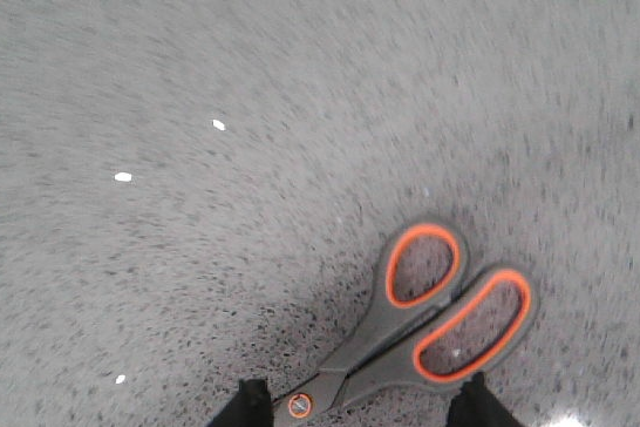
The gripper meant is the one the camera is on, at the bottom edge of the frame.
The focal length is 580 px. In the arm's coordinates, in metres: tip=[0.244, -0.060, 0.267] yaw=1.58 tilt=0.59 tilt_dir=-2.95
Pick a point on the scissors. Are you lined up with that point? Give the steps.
Scissors: at (378, 358)
Spot straight below the gripper: (391, 405)
Offset right in the picture: about -0.007 m
Offset up in the picture: about 0.021 m
Picture right, in the arm's axes = (cos(yaw), sin(yaw)) = (cos(1.58), sin(1.58)) = (-0.009, 1.000)
Picture up, in the arm's axes = (-sin(yaw), cos(yaw)) = (-1.000, -0.009)
Move = offset right * picture right + offset up * picture up = -0.007 * (-0.009, 1.000) + 0.021 * (-1.000, -0.009) = (-0.021, -0.007) m
Target = tip + move = (0.244, -0.060) + (-0.021, -0.007) = (0.223, -0.067) m
Length of the move = sqrt((-0.021)^2 + (-0.007)^2) = 0.022 m
Lined up (within 0.02 m)? 0.022 >= 0.02, so no
